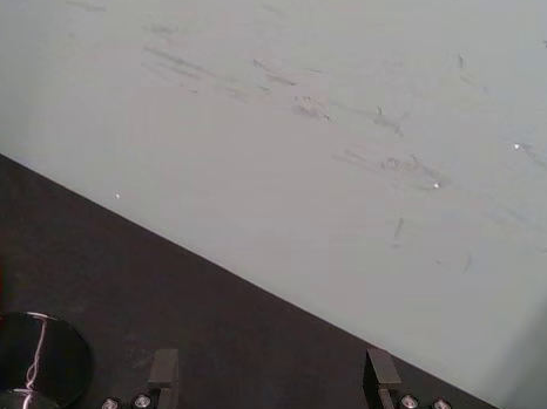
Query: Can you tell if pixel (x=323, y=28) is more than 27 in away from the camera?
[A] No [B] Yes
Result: A
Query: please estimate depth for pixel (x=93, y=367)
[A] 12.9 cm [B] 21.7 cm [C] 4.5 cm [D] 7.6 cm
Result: B
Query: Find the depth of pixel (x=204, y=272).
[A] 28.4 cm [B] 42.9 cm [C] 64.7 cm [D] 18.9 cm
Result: B
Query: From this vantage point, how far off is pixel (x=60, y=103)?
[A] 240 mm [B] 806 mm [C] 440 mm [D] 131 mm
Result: C
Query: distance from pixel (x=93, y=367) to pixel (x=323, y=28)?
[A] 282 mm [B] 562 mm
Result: A
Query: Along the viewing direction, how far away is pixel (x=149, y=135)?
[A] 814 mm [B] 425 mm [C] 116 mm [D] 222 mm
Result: B
